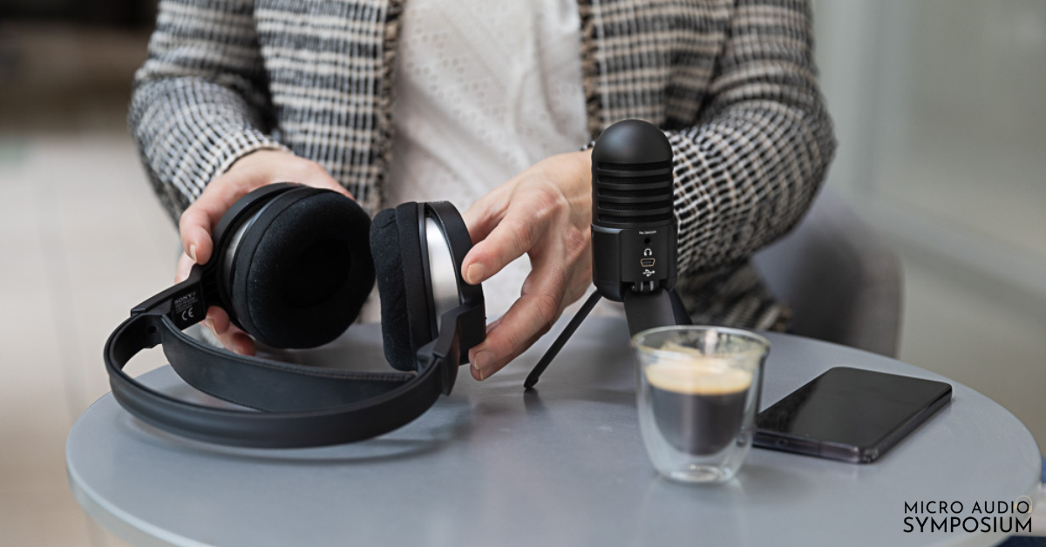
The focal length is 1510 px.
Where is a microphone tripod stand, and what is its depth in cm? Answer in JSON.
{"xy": [634, 315], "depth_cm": 81.6}
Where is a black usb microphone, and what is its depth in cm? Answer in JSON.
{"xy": [629, 232], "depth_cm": 80.9}
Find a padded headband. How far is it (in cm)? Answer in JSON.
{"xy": [287, 383], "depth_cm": 76.5}
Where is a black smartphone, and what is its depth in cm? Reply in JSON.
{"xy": [849, 413], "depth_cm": 79.5}
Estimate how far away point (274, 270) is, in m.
0.883
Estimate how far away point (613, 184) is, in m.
0.804
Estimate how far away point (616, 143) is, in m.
0.799
